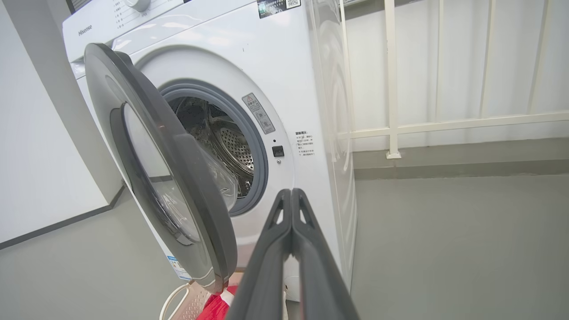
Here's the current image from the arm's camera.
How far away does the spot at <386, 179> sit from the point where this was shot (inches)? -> Approximately 42.8 inches
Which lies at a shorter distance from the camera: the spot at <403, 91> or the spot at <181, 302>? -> The spot at <181, 302>
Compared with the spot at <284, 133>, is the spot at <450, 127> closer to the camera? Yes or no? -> No
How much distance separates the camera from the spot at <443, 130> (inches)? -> Approximately 43.2 inches
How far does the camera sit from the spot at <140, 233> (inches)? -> Approximately 43.1 inches
